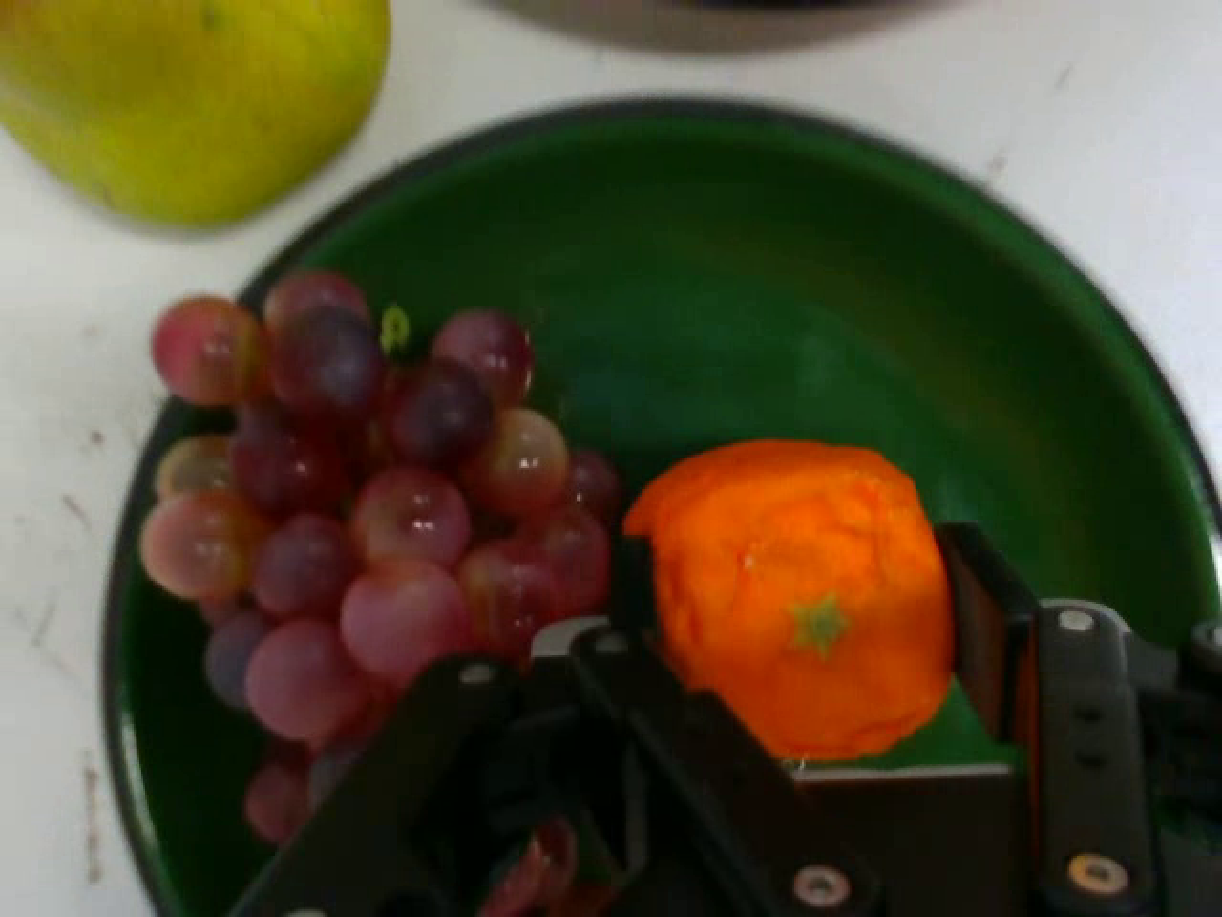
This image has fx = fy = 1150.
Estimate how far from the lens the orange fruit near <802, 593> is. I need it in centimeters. The estimated depth of the orange fruit near <802, 593> from the camera is 17.6 centimeters.
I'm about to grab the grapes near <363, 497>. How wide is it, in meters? The real width of the grapes near <363, 497> is roughly 0.020 meters.
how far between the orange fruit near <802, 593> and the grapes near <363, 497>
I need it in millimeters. The grapes near <363, 497> lies at a distance from the orange fruit near <802, 593> of about 77 millimeters.
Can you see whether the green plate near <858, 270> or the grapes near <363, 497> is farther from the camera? Out of the green plate near <858, 270> and the grapes near <363, 497>, the one further from the camera is the green plate.
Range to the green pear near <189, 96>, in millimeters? From the viewpoint of this photo, the green pear near <189, 96> is 211 millimeters away.
